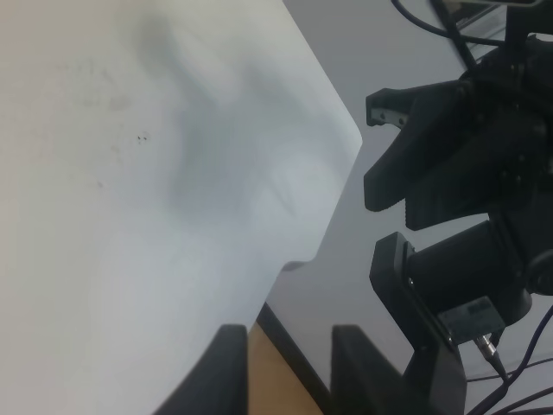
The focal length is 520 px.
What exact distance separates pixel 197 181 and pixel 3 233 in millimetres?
153

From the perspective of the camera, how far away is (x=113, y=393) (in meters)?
0.226

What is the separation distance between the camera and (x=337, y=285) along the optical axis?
1.074 m

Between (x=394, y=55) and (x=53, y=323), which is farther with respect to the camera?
(x=394, y=55)

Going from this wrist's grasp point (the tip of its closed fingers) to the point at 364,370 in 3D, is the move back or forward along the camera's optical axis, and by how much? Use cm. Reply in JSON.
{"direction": "back", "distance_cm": 2.8}

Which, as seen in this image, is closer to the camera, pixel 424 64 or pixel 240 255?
pixel 240 255

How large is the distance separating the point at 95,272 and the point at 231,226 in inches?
5.12

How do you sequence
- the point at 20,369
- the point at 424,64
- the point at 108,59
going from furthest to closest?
1. the point at 424,64
2. the point at 108,59
3. the point at 20,369

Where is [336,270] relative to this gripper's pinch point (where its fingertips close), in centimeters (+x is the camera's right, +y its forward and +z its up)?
(10.9, 93.5, -8.9)

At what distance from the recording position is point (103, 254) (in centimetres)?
25.3

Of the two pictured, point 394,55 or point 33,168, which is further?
point 394,55

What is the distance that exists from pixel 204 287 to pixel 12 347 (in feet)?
0.407

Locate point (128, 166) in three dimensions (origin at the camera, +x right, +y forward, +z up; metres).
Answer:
(-0.085, 0.295, 0.025)

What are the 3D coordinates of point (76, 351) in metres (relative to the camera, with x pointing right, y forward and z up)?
(-0.084, 0.218, -0.058)

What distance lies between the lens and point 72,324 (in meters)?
0.221

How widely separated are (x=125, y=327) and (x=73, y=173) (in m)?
0.079

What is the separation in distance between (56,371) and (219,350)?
13.3cm

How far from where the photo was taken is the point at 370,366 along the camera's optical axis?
98 mm

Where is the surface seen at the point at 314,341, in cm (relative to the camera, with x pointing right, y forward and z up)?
(7.5, 115.1, -28.4)

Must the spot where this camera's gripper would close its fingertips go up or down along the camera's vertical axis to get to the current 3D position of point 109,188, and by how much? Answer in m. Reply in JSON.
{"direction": "up", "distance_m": 0.042}

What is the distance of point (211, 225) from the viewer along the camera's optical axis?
1.121 feet

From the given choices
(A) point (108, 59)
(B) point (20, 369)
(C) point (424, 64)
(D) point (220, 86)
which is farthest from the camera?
(C) point (424, 64)

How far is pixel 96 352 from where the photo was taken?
0.228 metres

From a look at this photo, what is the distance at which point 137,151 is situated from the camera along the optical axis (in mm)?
308

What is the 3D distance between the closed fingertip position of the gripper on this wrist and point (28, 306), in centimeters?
13.2

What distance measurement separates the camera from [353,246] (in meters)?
1.024

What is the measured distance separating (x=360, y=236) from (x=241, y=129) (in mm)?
614
